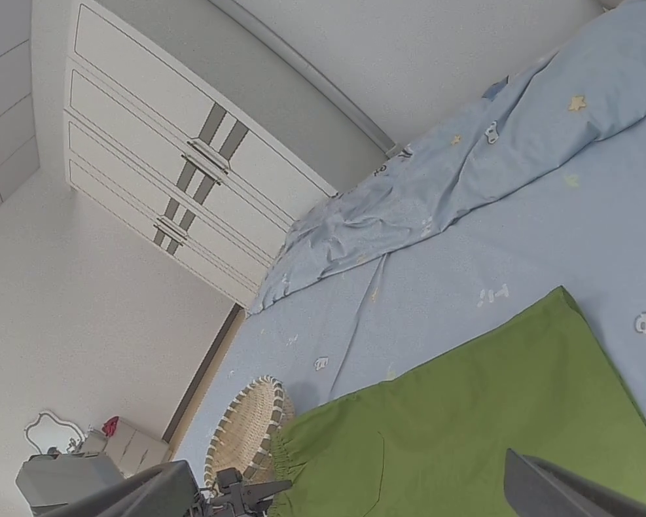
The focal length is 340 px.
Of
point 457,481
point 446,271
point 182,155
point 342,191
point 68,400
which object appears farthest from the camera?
point 68,400

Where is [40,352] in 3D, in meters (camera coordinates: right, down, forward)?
(-2.790, 0.837, 2.683)

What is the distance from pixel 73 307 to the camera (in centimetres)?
296.4

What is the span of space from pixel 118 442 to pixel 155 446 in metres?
0.353

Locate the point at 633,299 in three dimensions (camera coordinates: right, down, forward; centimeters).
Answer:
(32.2, 3.4, 27.1)

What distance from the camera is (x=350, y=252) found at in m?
0.925

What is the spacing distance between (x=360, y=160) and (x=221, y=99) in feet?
2.312

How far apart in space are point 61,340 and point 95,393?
630 millimetres

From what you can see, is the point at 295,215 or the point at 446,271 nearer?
the point at 446,271

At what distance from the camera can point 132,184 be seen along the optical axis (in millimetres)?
2002

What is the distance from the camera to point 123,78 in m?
1.384

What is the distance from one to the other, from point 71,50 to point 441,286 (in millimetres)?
1953

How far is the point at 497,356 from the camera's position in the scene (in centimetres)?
35.0

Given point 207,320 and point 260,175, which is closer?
point 260,175

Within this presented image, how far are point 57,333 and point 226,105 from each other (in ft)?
9.804

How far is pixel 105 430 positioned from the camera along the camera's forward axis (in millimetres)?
2596

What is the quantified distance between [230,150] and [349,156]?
1.846 feet

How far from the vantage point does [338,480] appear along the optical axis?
1.321ft

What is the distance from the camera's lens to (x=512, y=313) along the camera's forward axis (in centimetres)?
39.9

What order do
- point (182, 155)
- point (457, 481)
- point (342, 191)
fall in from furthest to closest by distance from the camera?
point (182, 155), point (342, 191), point (457, 481)

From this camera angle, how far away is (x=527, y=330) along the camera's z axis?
0.336 meters

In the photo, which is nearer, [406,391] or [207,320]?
[406,391]

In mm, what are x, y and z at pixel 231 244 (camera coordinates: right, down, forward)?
(-576, -92, 2112)
